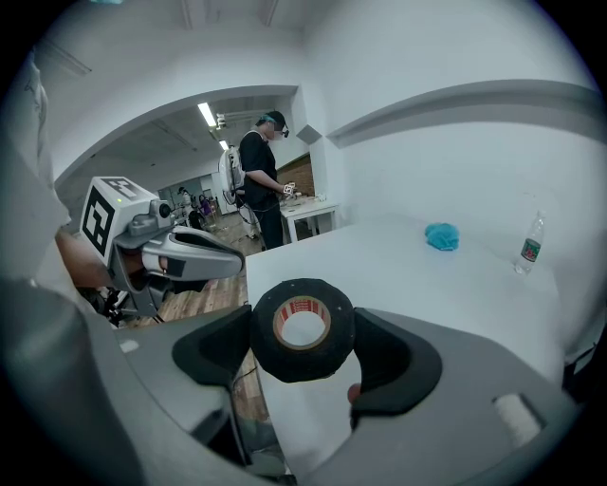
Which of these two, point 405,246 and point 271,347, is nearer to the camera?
point 271,347

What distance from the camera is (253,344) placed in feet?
0.300

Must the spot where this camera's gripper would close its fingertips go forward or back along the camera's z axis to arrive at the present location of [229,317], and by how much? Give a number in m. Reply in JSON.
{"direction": "back", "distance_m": 0.023}

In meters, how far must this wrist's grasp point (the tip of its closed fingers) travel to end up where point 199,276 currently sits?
0.102

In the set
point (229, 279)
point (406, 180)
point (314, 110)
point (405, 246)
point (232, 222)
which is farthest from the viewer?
point (232, 222)

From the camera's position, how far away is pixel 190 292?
1.511m

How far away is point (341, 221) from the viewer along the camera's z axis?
5.787ft

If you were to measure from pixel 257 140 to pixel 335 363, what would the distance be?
4.776 ft

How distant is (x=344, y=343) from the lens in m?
0.085

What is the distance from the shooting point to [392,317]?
0.080 m

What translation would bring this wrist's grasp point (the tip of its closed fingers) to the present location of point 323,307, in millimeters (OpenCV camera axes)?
(23, 0, -2)

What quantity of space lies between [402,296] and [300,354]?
1.156 feet

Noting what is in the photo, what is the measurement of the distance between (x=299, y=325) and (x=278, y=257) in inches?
13.12

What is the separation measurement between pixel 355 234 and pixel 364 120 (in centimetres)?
96.5

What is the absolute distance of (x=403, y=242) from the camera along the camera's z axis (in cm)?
54.4

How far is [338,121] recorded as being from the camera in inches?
42.66

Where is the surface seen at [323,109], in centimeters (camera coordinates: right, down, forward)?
(21.0, -135.2, 118.5)

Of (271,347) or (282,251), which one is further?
(282,251)

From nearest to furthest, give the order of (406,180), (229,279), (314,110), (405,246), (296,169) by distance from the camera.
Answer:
1. (405,246)
2. (406,180)
3. (314,110)
4. (229,279)
5. (296,169)

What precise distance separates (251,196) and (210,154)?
5183 mm

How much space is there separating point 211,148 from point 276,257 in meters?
6.083

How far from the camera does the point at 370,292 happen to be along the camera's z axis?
0.351 metres

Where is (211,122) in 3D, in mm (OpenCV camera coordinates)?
(-2149, -2703, 2426)

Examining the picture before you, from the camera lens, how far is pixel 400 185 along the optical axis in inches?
35.07

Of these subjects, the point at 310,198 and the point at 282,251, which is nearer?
the point at 282,251

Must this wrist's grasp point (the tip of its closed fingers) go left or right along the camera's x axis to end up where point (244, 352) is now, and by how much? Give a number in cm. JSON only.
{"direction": "left", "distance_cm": 4.1}

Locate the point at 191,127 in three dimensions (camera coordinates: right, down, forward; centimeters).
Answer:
(-331.1, -328.9, 290.6)
